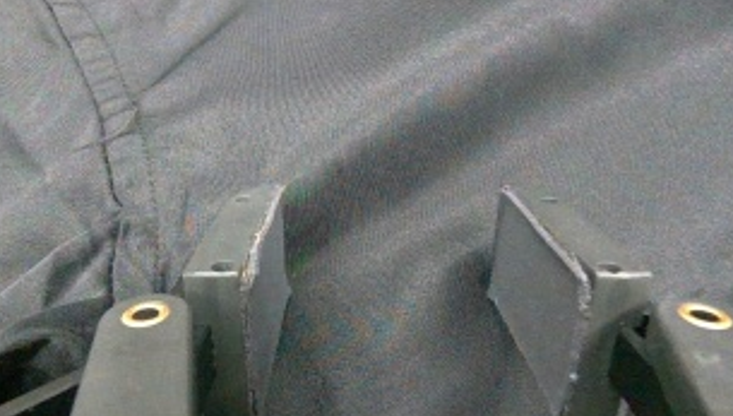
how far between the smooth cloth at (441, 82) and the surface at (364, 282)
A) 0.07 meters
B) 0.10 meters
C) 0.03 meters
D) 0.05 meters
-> A
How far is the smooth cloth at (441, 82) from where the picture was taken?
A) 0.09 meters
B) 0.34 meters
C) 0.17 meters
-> C
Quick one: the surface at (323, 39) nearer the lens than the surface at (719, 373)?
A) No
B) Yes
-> A
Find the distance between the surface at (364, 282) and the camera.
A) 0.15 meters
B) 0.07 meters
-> A
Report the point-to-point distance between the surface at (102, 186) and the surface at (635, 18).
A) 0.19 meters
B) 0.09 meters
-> A
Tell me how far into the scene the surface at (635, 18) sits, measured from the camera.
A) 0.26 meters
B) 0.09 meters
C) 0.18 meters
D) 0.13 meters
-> C
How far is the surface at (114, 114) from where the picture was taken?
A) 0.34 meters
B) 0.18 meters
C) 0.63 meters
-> B
